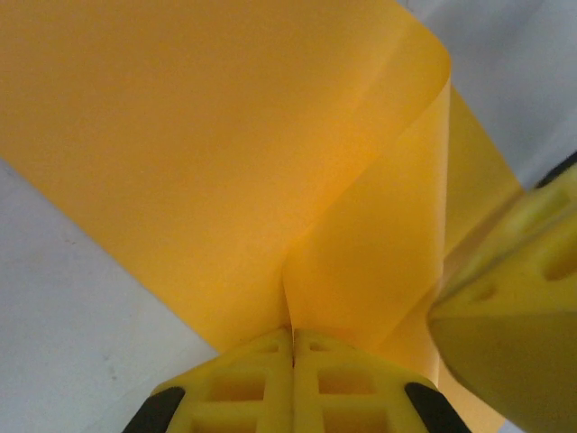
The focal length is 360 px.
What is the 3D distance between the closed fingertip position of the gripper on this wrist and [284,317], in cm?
0.8

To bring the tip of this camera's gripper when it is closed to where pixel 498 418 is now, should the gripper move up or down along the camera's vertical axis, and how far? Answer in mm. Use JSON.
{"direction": "down", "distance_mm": 32}

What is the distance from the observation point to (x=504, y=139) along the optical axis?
0.363ft

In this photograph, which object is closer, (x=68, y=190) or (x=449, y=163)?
(x=68, y=190)

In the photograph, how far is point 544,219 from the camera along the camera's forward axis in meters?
0.07

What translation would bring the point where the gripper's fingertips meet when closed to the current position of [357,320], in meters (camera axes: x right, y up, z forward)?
(0.017, 0.006, 0.004)

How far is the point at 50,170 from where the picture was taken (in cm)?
7.9

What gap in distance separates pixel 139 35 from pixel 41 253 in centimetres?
5.5

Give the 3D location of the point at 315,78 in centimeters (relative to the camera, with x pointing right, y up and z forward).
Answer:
(0.7, 3.6, 9.3)

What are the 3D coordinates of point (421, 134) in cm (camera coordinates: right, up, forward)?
(3.8, 2.3, 10.2)

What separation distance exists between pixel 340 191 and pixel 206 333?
5.1 cm

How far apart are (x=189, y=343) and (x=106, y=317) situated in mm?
21

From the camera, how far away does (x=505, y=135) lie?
11.1 centimetres

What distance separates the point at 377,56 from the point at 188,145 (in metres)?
0.06

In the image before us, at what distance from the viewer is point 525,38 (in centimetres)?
11.1

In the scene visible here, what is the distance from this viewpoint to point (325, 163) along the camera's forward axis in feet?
0.31

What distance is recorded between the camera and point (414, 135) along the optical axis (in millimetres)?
101

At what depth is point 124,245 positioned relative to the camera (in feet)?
0.27

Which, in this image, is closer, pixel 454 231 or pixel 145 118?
pixel 145 118

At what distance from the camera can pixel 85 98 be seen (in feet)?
0.26

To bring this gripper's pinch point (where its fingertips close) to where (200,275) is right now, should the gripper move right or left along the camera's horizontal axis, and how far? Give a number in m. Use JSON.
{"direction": "left", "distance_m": 0.024}

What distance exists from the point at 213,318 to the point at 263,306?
1.3 cm

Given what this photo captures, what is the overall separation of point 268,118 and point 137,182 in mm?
36

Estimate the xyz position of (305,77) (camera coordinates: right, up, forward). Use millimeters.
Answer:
(4, 36, 93)

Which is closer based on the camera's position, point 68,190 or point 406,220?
point 68,190
